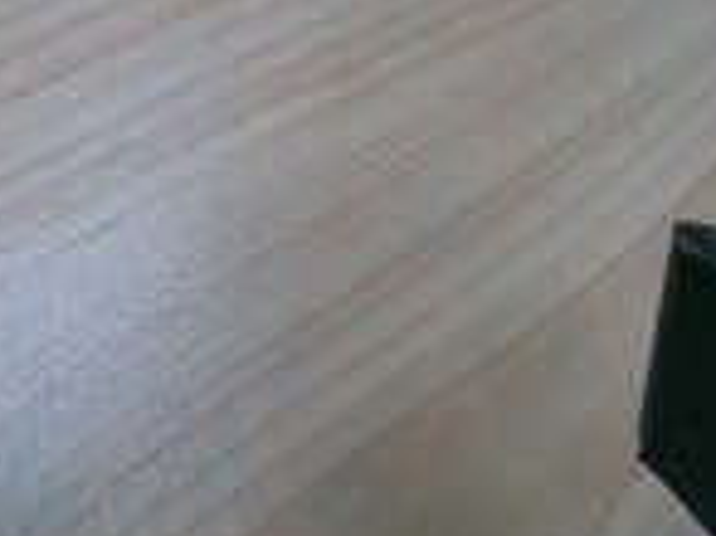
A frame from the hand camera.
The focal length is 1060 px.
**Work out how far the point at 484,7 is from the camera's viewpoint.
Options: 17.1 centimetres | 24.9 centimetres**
17.1 centimetres

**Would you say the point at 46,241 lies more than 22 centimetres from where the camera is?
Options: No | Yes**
No

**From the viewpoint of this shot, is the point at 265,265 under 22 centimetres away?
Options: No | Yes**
Yes

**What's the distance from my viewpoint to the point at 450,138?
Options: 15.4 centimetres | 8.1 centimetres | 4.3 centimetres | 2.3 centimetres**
15.4 centimetres

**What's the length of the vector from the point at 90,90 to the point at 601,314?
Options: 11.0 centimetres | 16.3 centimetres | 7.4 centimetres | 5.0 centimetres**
7.4 centimetres

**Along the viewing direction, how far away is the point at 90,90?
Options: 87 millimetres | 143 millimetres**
143 millimetres

